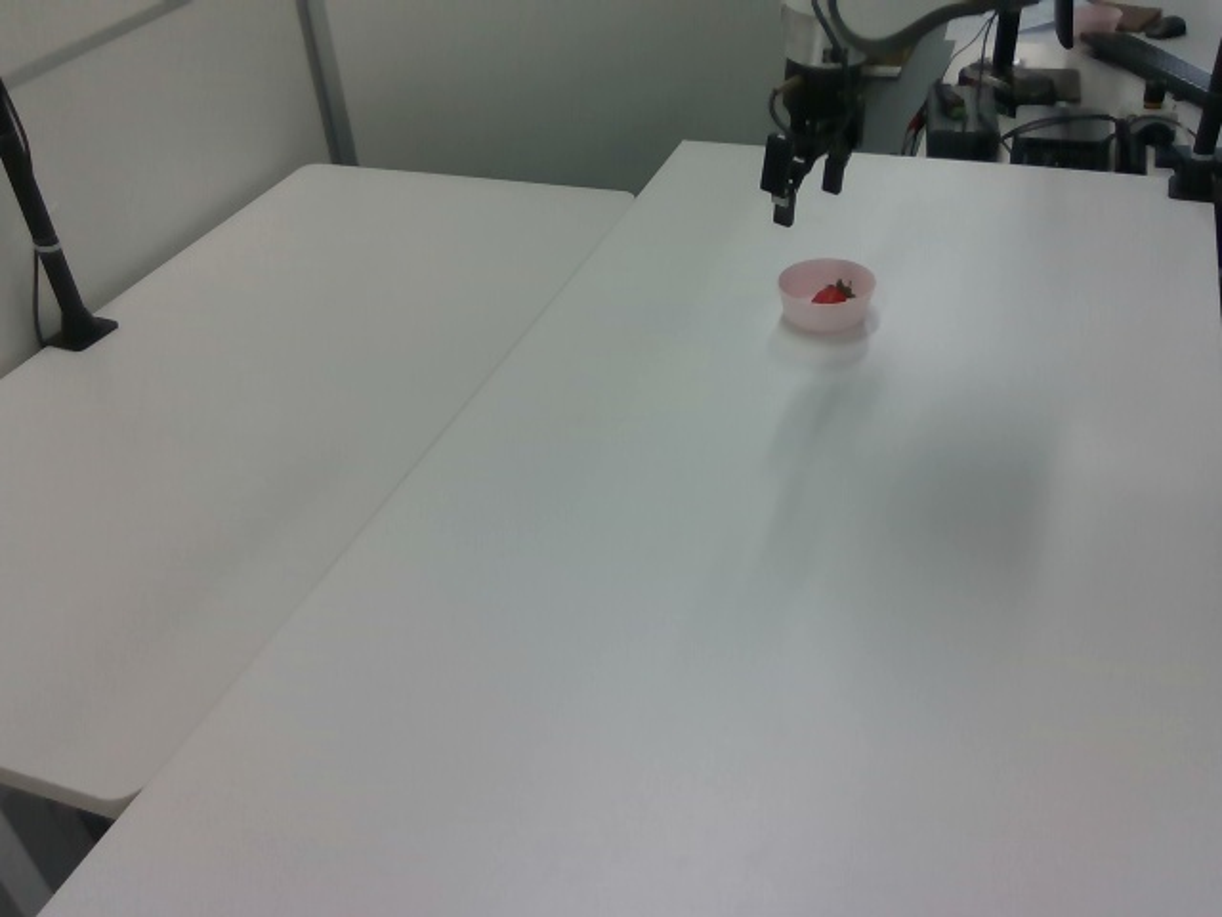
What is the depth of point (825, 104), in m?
1.142
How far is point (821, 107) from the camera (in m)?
1.145
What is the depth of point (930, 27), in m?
0.962
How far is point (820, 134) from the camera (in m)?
1.180
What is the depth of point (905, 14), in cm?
95.5
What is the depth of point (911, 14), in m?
0.954
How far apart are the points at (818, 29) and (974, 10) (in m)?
0.187
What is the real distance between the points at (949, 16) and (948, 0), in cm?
1.3
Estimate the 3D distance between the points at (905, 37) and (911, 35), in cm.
0.5
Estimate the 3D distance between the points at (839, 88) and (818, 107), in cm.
2.6
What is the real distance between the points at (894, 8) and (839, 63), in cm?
15.6
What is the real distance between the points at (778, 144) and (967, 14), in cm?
25.1
